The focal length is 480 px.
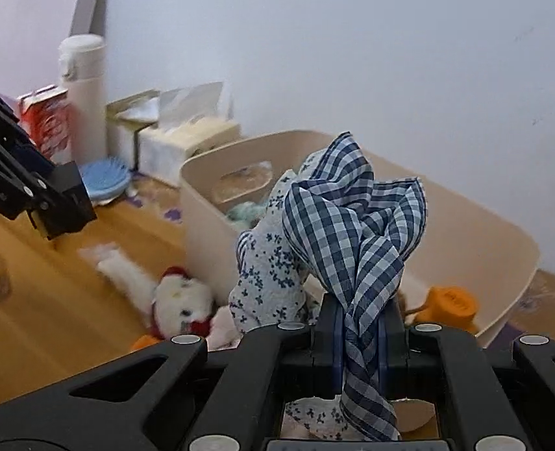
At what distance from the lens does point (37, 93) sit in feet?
1.573

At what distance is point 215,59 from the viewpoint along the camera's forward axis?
621 millimetres

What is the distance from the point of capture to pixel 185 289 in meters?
0.367

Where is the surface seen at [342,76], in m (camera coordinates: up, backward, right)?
(0.171, -0.540, 0.072)

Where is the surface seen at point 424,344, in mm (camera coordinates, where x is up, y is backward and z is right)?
(-26, -98, 30)

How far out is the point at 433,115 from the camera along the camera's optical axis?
503mm

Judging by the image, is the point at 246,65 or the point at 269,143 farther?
the point at 246,65

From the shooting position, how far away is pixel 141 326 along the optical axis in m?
0.388

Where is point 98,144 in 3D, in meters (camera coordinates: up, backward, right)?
(0.095, -0.564, -0.222)

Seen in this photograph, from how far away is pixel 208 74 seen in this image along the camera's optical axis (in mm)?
637

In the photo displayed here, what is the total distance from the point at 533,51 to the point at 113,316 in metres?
0.466

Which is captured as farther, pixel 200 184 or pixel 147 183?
pixel 147 183

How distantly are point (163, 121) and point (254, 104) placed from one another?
0.126 metres

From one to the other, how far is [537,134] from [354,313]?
43.7 cm

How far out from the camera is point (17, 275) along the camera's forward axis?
1.379 feet

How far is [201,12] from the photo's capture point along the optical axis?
0.601 metres

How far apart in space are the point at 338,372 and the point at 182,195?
1.001ft

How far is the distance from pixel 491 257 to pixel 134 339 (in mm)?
306

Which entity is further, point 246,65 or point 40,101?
point 246,65

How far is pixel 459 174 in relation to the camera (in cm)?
51.6

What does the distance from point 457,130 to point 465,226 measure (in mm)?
142

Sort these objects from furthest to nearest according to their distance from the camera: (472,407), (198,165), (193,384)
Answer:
(198,165) > (193,384) > (472,407)

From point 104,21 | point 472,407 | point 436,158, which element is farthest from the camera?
point 104,21
